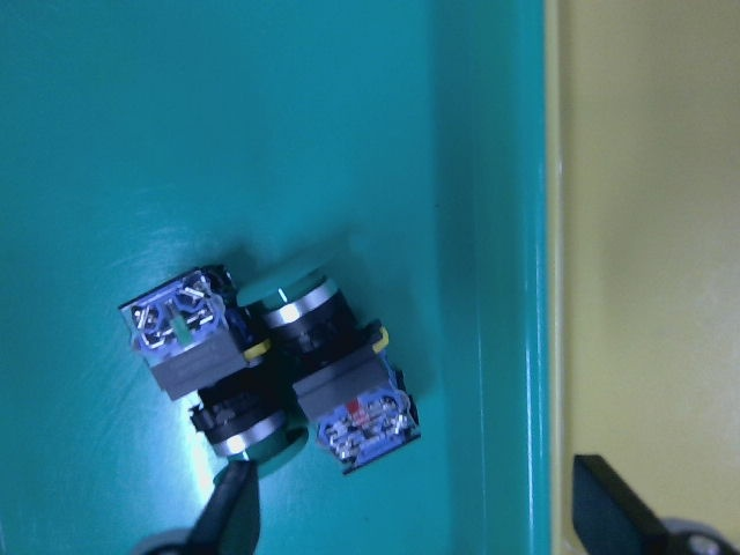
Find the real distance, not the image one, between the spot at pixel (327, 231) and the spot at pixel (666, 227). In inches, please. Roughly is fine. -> approx 5 inches
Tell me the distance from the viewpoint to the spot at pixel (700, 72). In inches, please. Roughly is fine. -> It's roughly 8 inches from the lens.
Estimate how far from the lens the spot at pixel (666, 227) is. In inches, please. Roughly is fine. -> Roughly 8 inches from the viewpoint.
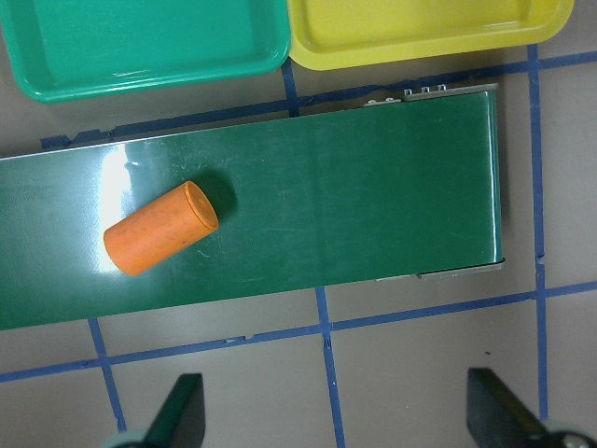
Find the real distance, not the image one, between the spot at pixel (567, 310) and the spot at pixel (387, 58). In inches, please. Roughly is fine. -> approx 13 inches
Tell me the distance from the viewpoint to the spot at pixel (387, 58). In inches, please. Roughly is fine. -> It's roughly 15 inches from the lens.
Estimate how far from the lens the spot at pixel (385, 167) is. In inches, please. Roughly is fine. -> Roughly 14 inches from the viewpoint.
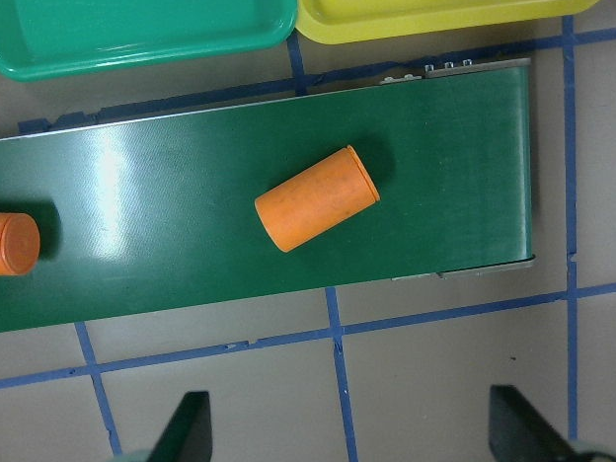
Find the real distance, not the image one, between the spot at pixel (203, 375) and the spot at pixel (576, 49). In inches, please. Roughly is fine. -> approx 18 inches
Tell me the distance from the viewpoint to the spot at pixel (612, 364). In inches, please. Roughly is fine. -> It's roughly 19 inches from the lens.
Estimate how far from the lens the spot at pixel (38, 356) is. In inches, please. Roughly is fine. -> Roughly 18 inches from the viewpoint.
